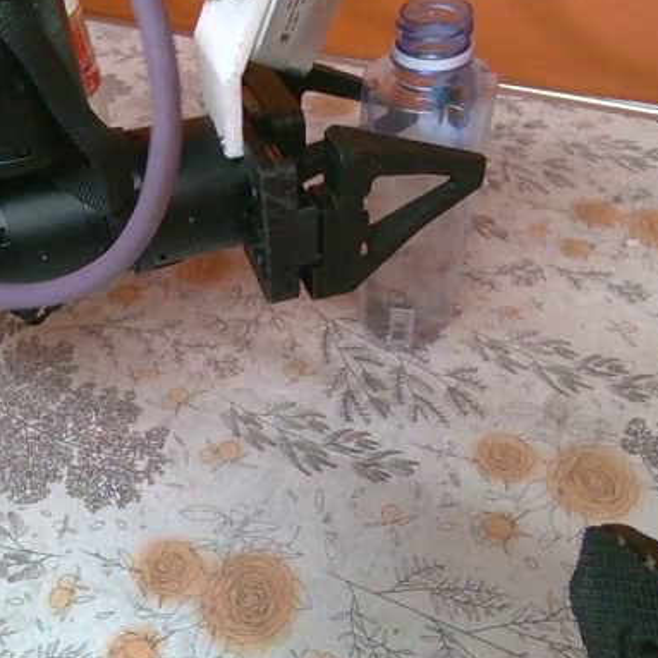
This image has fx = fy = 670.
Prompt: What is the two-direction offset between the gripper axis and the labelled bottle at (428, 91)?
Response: 7.1 centimetres to the right, 4.0 centimetres up.

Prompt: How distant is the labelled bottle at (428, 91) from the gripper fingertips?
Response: Roughly 22.9 centimetres.

